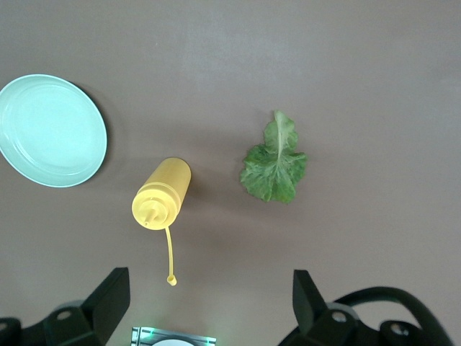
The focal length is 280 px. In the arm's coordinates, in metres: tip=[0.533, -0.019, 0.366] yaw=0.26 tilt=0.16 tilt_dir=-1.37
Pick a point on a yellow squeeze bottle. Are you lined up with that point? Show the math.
Yellow squeeze bottle: pixel (157, 202)
Where the gripper would land: (225, 152)
Offset right in the picture: about -0.088 m
Offset up in the picture: about -0.031 m
Picture right, in the arm's axes = (cos(yaw), sin(yaw)) = (cos(0.26), sin(0.26)) = (0.966, 0.257)
Picture up, in the arm's axes = (-sin(yaw), cos(yaw)) = (-0.257, 0.966)
Move = offset right * picture right + offset up * picture up = -0.088 * (0.966, 0.257) + (-0.031) * (-0.257, 0.966) = (-0.077, -0.053) m
Goal = tip + move = (0.533, -0.019) + (-0.077, -0.053) = (0.456, -0.072) m
Distance to move = sqrt((-0.077)^2 + (-0.053)^2) = 0.093 m
Lined up (within 0.02 m)? 0.093 >= 0.02, so no
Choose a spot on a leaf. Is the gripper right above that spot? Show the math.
Leaf: pixel (272, 172)
Where the gripper would land: (225, 152)
Offset right in the picture: about 0.085 m
Offset up in the picture: about -0.036 m
Picture right, in the arm's axes = (cos(yaw), sin(yaw)) = (cos(0.26), sin(0.26)) = (0.966, 0.257)
Picture up, in the arm's axes = (-sin(yaw), cos(yaw)) = (-0.257, 0.966)
Move = offset right * picture right + offset up * picture up = 0.085 * (0.966, 0.257) + (-0.036) * (-0.257, 0.966) = (0.091, -0.013) m
Goal = tip + move = (0.533, -0.019) + (0.091, -0.013) = (0.624, -0.032) m
Distance to move = sqrt(0.091^2 + (-0.013)^2) = 0.092 m
Lined up (within 0.02 m)? 0.092 >= 0.02, so no
